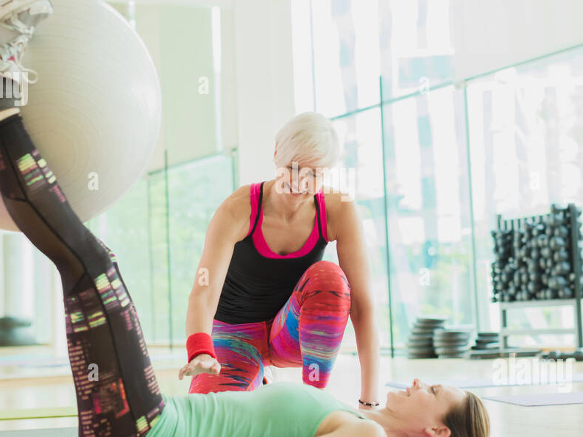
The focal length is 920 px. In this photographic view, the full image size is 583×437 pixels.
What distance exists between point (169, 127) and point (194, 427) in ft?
16.7

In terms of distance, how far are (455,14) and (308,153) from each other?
588cm

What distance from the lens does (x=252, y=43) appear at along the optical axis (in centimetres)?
689

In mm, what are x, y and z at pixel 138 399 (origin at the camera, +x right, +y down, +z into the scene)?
(-283, 337, 1718)

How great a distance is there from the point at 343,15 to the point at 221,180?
3.28m

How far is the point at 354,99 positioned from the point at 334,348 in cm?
675

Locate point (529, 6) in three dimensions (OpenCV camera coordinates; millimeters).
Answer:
(1794, -1594, 6890)

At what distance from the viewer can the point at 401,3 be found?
870 cm

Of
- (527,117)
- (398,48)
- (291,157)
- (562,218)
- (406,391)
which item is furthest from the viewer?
(398,48)

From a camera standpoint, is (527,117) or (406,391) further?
(527,117)

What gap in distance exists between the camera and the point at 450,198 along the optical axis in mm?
8099

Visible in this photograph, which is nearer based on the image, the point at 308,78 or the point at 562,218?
the point at 562,218

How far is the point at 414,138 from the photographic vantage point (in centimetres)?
839

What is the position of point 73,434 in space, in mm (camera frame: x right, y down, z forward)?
(-682, 676, 2901)

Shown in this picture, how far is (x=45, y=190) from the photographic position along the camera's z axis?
5.58ft

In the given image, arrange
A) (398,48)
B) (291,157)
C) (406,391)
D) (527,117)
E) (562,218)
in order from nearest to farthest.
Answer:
1. (406,391)
2. (291,157)
3. (562,218)
4. (527,117)
5. (398,48)

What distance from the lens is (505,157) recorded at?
7.56 m

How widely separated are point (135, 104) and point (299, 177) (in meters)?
0.47

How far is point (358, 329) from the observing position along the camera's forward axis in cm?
252

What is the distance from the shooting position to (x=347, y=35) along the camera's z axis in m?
9.27

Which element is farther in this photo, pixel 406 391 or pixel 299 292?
pixel 299 292

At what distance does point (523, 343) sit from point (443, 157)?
1.79 meters

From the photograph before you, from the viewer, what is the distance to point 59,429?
3.09m
